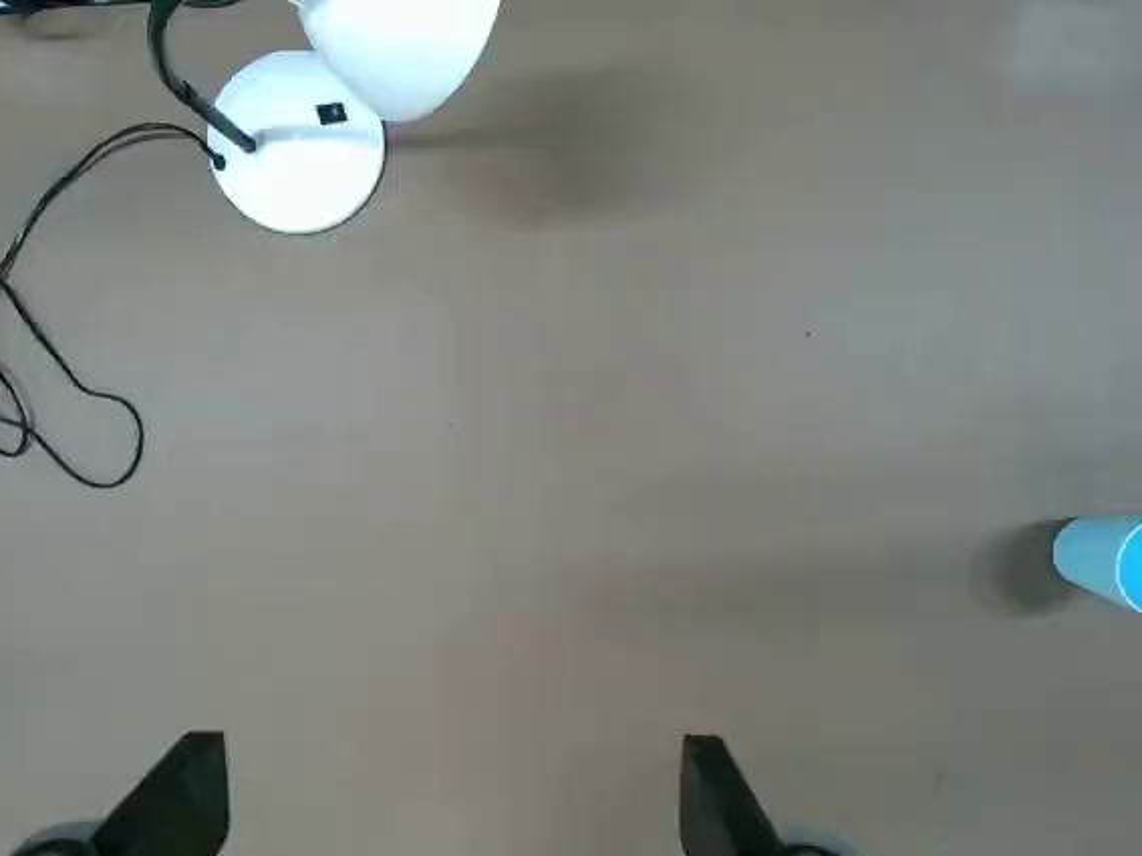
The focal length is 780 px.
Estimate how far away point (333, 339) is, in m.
0.634
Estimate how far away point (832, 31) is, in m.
0.610
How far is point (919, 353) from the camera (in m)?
0.632
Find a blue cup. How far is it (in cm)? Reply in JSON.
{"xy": [1094, 548], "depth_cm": 59.2}
